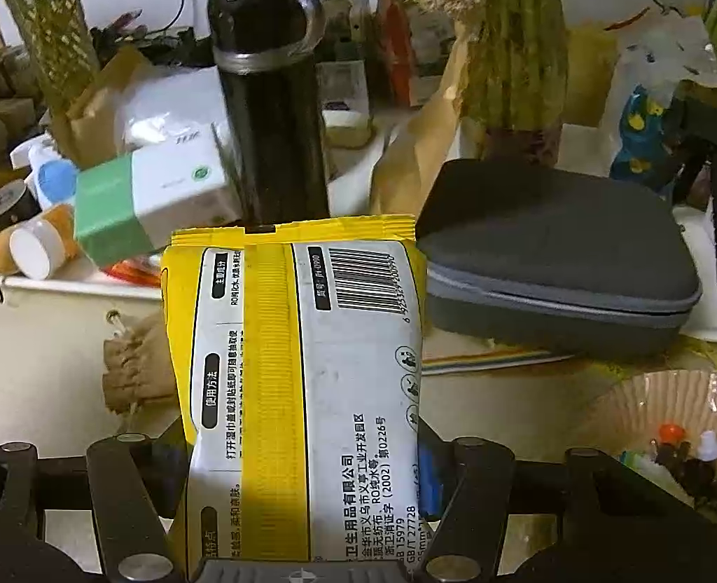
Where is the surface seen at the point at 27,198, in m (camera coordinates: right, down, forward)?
(-0.345, -0.099, 0.468)

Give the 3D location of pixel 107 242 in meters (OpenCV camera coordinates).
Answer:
(-0.196, -0.039, 0.378)

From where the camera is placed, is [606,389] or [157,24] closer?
[606,389]

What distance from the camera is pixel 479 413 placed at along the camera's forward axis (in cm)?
34.0

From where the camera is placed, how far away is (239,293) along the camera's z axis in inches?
4.91

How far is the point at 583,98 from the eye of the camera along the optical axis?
56.6 centimetres

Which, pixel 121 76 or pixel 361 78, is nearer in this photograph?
pixel 121 76

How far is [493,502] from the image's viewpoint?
74 mm

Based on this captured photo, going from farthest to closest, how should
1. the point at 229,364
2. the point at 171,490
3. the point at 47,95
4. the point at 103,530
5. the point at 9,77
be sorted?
the point at 9,77 > the point at 47,95 > the point at 229,364 > the point at 171,490 > the point at 103,530

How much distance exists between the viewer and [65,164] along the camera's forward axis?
49.8 cm

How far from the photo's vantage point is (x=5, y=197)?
1.537ft

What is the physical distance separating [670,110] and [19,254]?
0.587 metres

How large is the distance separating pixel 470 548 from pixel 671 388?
0.319 m

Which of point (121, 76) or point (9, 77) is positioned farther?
point (9, 77)

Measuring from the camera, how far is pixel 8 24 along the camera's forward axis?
942 millimetres

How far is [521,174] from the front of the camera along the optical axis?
39.0 centimetres

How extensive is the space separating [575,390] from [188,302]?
11.90 inches

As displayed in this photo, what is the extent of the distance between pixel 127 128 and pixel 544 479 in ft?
1.690

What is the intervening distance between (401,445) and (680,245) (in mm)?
311

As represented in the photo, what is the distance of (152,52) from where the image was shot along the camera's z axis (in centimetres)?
71.4

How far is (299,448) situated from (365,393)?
0.020m

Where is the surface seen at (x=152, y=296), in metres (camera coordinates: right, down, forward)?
(-0.167, 0.004, 0.405)

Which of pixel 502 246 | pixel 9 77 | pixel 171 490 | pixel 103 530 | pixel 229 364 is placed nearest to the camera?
pixel 103 530
